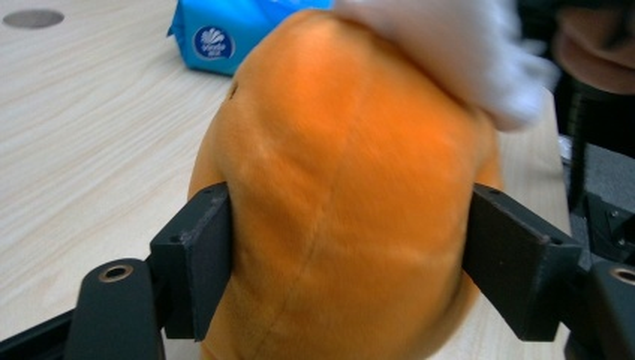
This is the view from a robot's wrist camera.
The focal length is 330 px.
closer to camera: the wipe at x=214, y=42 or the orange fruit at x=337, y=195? The orange fruit.
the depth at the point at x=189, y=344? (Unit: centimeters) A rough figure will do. About 14 cm.
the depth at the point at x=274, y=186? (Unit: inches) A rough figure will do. About 3 in.
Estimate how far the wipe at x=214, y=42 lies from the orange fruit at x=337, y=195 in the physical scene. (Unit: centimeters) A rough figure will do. About 25 cm.
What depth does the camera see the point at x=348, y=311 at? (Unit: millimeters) About 76 mm.
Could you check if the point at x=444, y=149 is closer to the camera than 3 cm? No.
